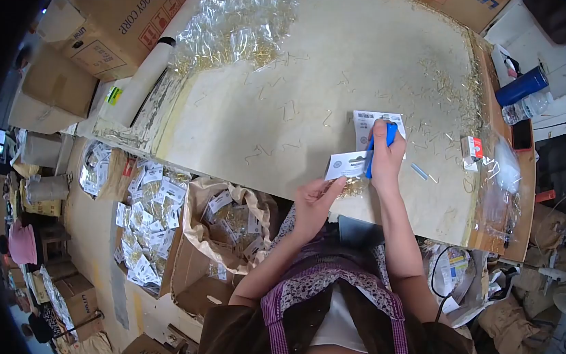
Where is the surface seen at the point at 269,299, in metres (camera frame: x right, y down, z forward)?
(-0.026, 0.192, 0.291)

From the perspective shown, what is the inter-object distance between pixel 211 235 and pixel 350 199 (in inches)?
24.38

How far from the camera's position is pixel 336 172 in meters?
0.31

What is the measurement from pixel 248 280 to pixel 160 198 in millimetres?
528

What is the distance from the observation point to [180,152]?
44.6 centimetres

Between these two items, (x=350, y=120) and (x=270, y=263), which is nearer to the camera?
(x=270, y=263)

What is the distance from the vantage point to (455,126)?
37.6 centimetres

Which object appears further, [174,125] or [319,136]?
[174,125]

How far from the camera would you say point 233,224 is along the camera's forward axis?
767mm

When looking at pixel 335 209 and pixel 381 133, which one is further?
pixel 335 209

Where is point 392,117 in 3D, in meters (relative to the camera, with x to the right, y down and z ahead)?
(0.215, -0.123, 0.366)

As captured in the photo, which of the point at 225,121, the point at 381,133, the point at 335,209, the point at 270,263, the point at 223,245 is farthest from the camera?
the point at 223,245

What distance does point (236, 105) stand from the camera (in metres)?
0.44

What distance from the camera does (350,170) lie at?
318 millimetres

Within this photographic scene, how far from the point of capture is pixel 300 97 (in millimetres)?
426

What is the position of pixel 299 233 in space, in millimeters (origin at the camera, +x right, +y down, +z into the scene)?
(26, 91, 332)

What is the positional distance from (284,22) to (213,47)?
18.4cm

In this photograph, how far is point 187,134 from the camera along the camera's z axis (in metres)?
0.45

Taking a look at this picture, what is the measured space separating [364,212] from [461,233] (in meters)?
0.26

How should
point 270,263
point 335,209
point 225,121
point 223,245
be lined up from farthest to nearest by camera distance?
point 223,245 > point 225,121 > point 335,209 > point 270,263

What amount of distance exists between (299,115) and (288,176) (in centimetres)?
12.8

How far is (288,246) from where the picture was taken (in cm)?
34.0

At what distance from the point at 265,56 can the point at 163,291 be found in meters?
0.93
